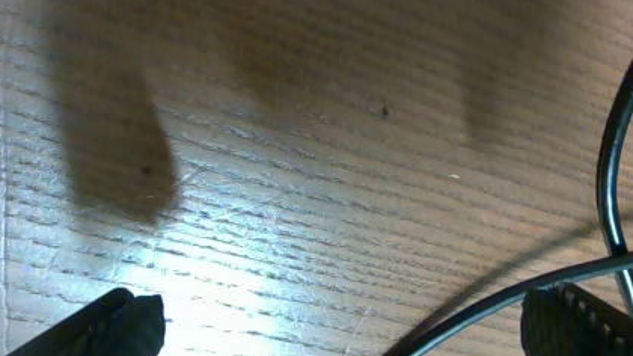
Distance between pixel column 388, row 86 and pixel column 520, row 199 please
[cm]
5.2 cm
What's the length of the vector from pixel column 157, row 9 to pixel column 403, row 195? [cm]
7.2 cm
Find which of pixel column 520, row 199 and pixel column 297, row 65 lies farther from the camera.
Pixel column 520, row 199
Find the distance between pixel column 82, row 246 and the camera. [cm]
11.5 cm
